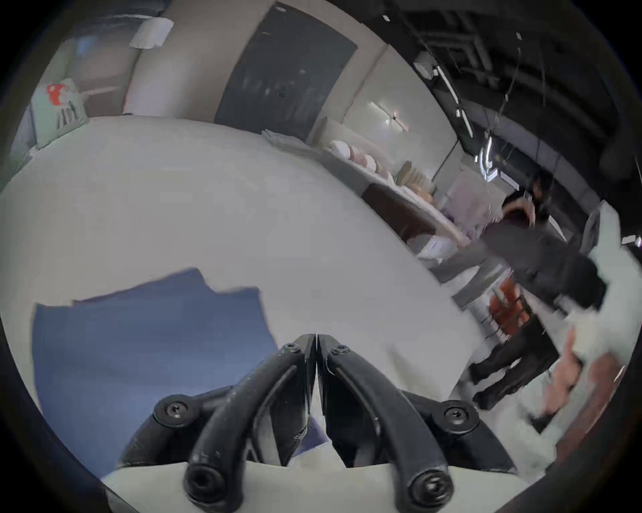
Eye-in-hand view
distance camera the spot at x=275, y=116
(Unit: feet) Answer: approx. 7.2 ft
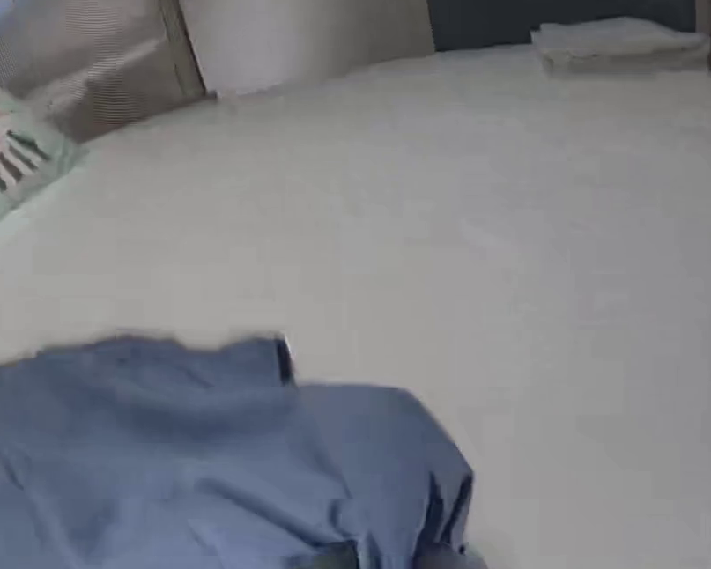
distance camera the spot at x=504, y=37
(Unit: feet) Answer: approx. 7.9 ft
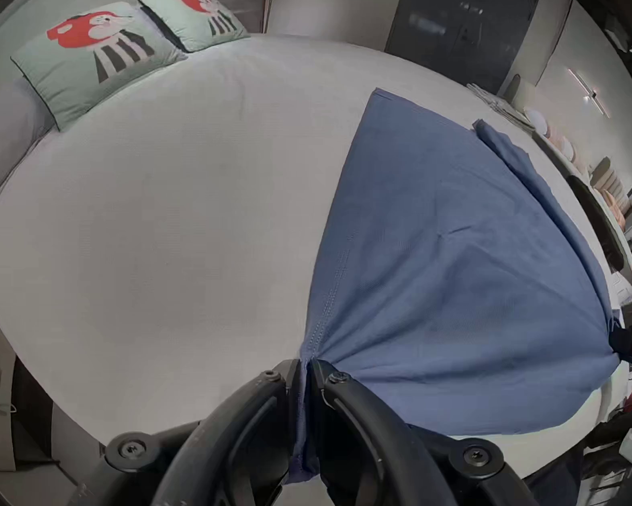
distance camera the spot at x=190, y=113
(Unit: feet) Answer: approx. 0.7 ft
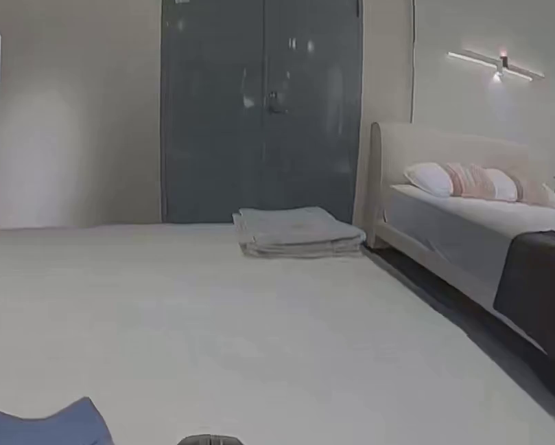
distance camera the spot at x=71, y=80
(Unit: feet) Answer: approx. 7.7 ft
